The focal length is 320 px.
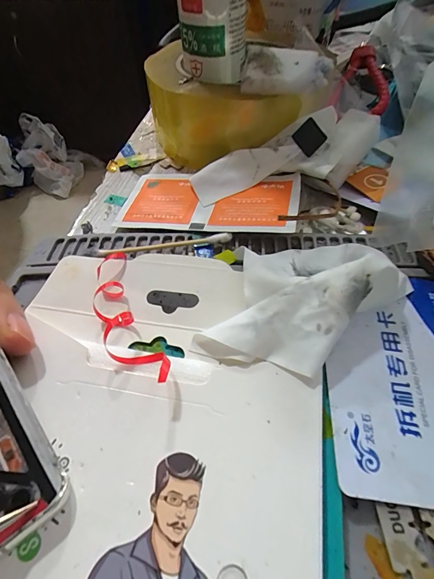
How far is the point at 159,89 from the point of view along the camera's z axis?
0.636 ft

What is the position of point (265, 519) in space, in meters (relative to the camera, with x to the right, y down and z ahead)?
(0.013, 0.061, 0.086)

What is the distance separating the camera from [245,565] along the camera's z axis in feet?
0.263

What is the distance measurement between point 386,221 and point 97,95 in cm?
140.2

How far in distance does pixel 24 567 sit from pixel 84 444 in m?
0.030

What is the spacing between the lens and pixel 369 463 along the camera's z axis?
0.319 ft

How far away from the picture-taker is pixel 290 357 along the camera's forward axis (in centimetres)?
11.2

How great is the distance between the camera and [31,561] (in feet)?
0.276

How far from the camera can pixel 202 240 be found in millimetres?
160

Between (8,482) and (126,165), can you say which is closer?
(8,482)

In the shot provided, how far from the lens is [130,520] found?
0.288 ft

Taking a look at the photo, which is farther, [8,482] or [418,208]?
[418,208]

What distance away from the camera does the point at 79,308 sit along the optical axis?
135 mm

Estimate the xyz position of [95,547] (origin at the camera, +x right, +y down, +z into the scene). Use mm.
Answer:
(-32, 68, 85)

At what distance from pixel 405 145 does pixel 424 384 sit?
0.152 meters

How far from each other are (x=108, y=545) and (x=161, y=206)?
150 millimetres

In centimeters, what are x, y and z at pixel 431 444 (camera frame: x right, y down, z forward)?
(6.8, 4.9, 10.3)

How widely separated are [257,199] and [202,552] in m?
0.149

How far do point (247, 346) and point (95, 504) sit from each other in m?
0.064

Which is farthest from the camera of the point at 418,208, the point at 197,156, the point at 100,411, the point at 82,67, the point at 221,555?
the point at 82,67

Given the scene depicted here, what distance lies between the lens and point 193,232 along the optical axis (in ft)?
0.541

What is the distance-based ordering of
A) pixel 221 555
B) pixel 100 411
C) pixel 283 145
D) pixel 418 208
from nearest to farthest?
pixel 221 555 → pixel 100 411 → pixel 418 208 → pixel 283 145

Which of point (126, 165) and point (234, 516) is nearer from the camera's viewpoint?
point (234, 516)
